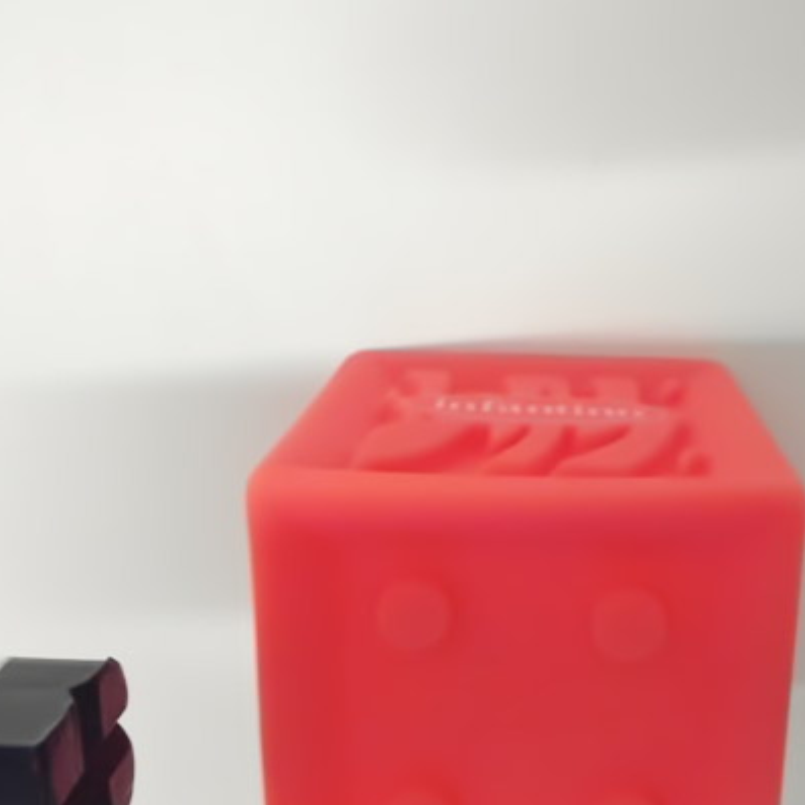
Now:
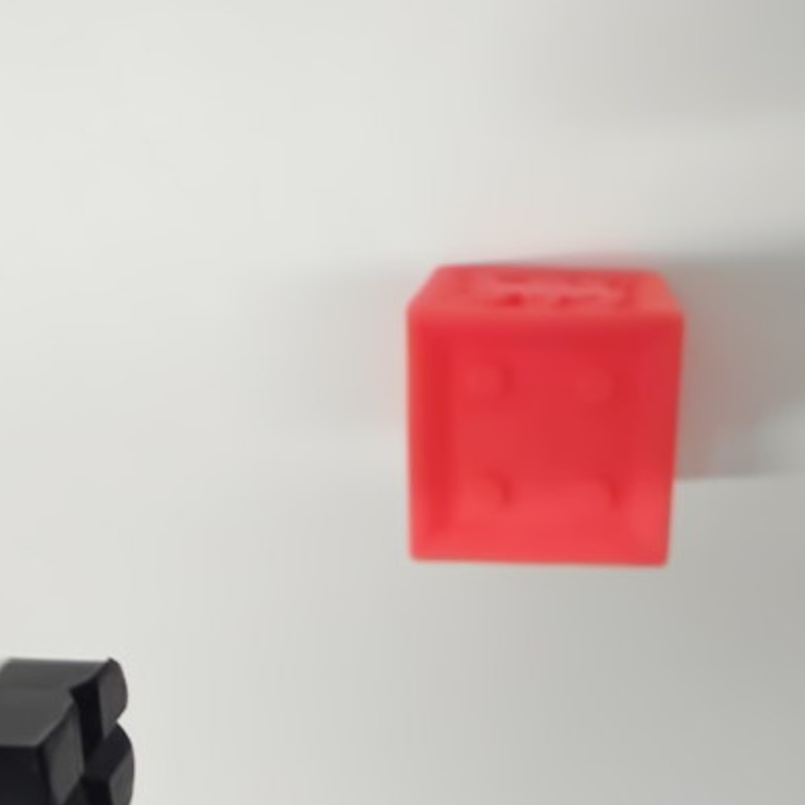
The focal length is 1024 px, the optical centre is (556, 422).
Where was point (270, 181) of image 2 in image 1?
[52, 209]
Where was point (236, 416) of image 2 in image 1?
[18, 598]
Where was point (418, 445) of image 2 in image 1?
[282, 738]
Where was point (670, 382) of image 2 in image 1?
[782, 616]
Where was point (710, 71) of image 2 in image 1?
out of view
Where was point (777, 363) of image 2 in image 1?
out of view
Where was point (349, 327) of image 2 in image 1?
[202, 453]
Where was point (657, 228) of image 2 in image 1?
[724, 286]
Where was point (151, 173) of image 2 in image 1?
out of view
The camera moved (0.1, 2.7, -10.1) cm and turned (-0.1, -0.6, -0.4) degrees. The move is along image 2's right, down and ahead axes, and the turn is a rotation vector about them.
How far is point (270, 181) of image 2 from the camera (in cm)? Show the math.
Same point in image 1: (52, 209)
Lens distortion: small
Corrected for the turn = (52, 209) rotated by (0.1, 0.6, 0.4) degrees = (67, 205)
Parallax in x = 67 - 270 = -203 px
Pixels from centre = 67 - 556 = -489 px
Depth = (focal length × move right - pixels from centre × move ahead) / parallax = (1024 × 0.1 - (-489) × (-10.1)) / (-203) = (102.4 - 4938.9) / (-203) = -4836.5 / (-203) = 23.8 cm
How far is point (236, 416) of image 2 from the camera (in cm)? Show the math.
Same point in image 1: (18, 598)
Lens distortion: small
Corrected for the turn = (18, 598) rotated by (0.1, 0.6, 0.4) degrees = (31, 592)
Parallax in x = 31 - 236 = -205 px
Pixels from centre = 31 - 556 = -525 px
Depth = (focal length × move right - pixels from centre × move ahead) / parallax = (1024 × 0.1 - (-525) × (-10.1)) / (-205) = (102.4 - 5302.5) / (-205) = -5200.1 / (-205) = 25.4 cm
